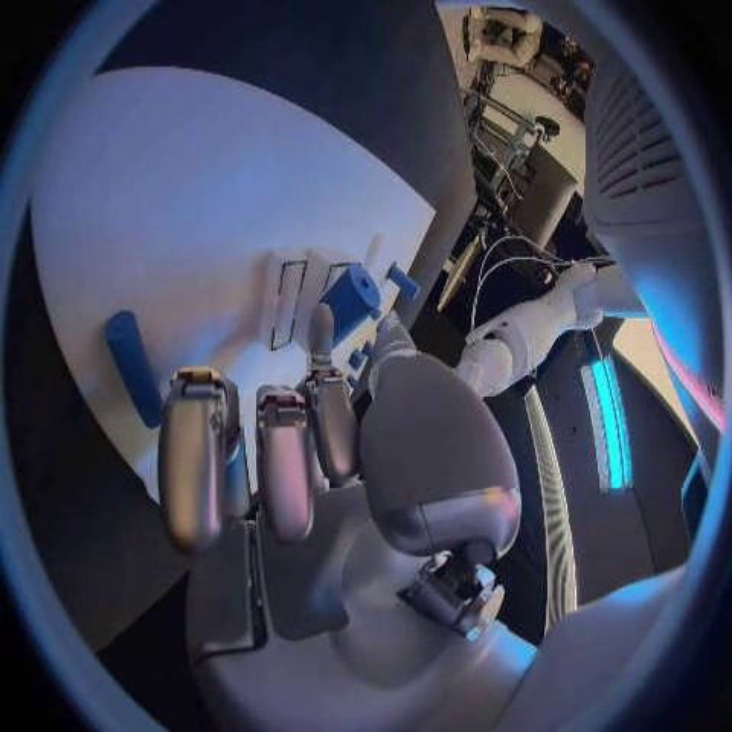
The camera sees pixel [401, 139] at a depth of 124 millimeters.
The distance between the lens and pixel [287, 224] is 100 millimeters.
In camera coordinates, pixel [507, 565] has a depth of 932 millimeters.
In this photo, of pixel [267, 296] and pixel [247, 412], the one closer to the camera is pixel [267, 296].
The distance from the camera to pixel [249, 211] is 78 millimeters.
